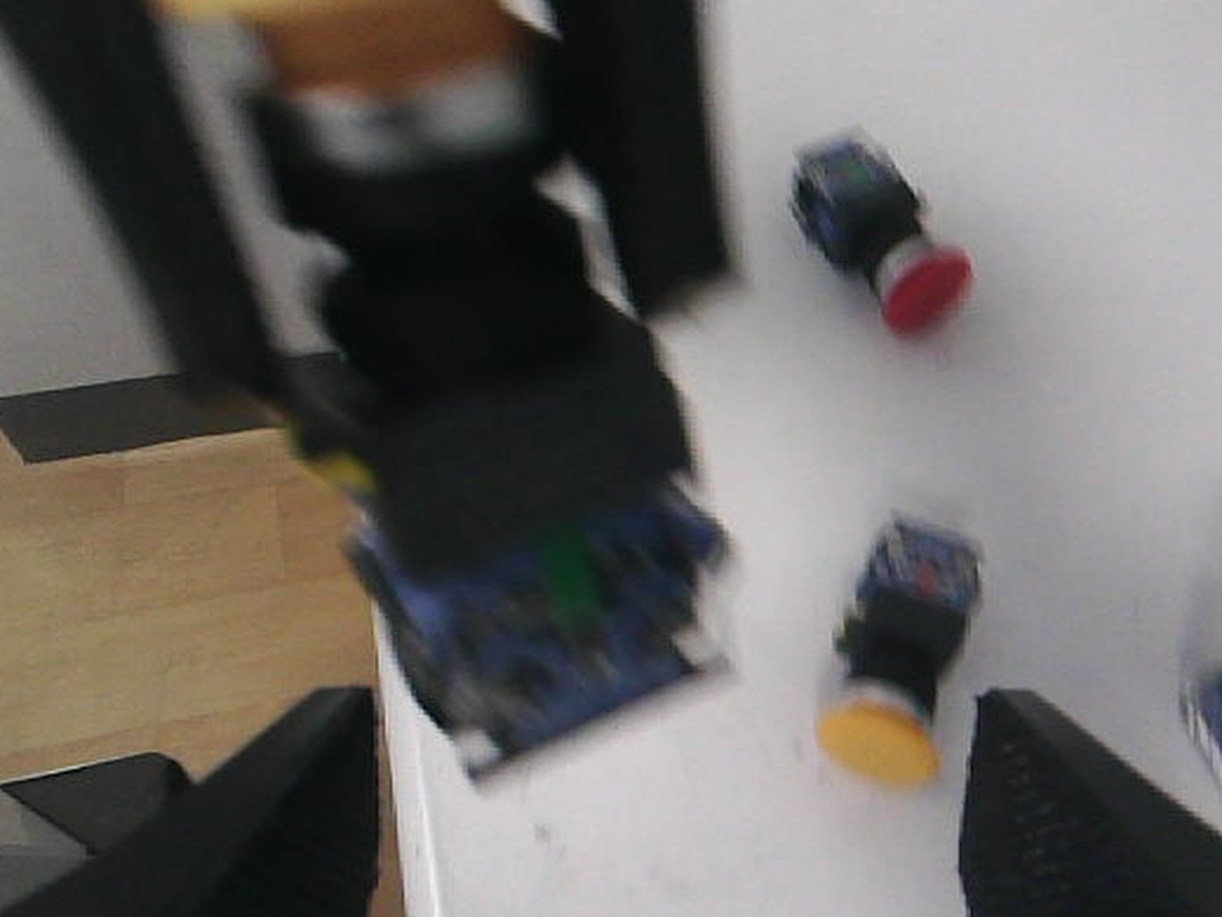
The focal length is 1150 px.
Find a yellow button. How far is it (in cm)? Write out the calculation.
Location: (875, 739)
Opposite edges: (821, 717), (938, 764)
Size in the image = sqrt((938 - 821)**2 + (764 - 717)**2) = 126 px
Real size ~ 3.9 cm
Depth = focal length * real size / size in the image = 1150 * 3.9 / 126 = 35.6 cm
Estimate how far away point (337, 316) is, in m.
0.172
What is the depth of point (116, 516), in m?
1.222
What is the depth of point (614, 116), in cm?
14.6
